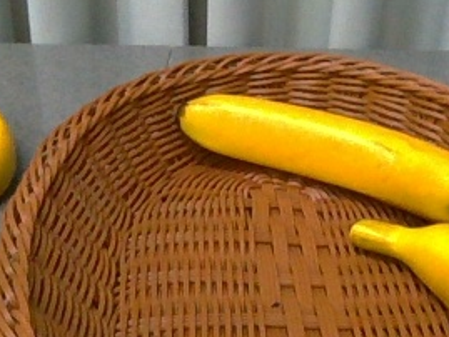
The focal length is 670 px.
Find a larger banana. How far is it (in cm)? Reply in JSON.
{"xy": [378, 160], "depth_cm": 35.8}
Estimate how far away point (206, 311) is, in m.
0.31
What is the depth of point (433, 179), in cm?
33.5
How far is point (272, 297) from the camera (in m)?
0.32
